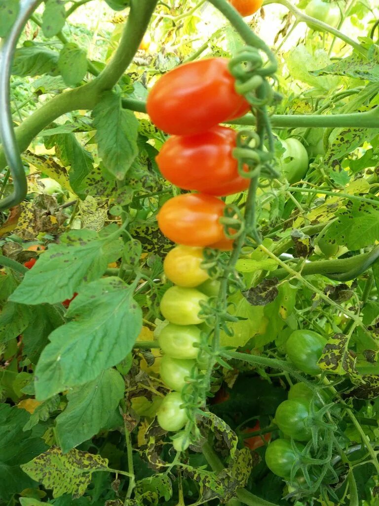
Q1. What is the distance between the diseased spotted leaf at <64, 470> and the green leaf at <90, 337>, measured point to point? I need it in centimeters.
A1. I get 16.4 cm.

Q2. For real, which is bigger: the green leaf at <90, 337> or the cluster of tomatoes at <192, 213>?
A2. The cluster of tomatoes is physically larger.

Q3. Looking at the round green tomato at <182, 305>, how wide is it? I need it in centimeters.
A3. Close to 1.7 cm.

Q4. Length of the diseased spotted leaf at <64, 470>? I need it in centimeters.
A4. Probably 5.2 cm.

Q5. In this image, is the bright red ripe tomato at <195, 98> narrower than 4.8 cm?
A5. yes

